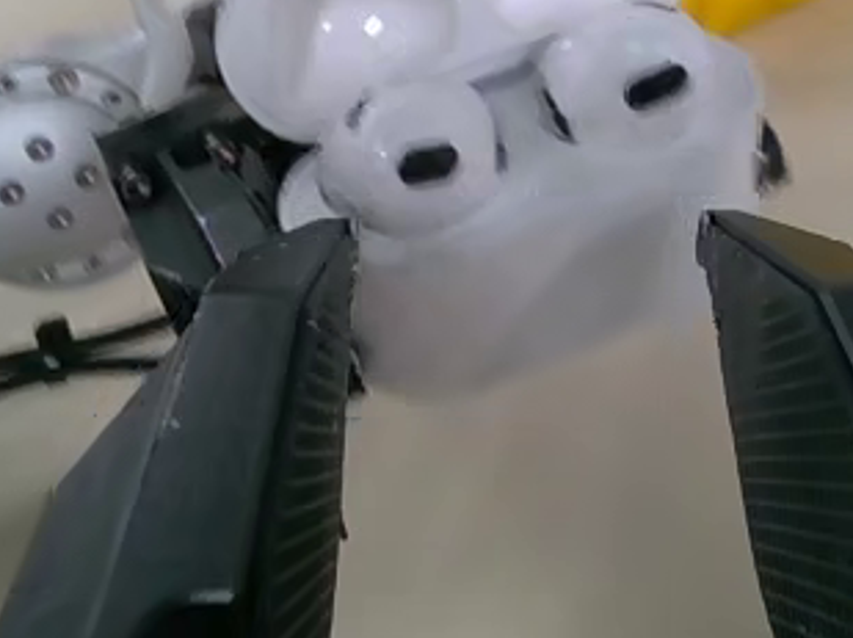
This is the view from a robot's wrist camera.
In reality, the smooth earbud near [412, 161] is 2.1 cm wide.
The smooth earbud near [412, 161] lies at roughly 12.1 cm from the camera.
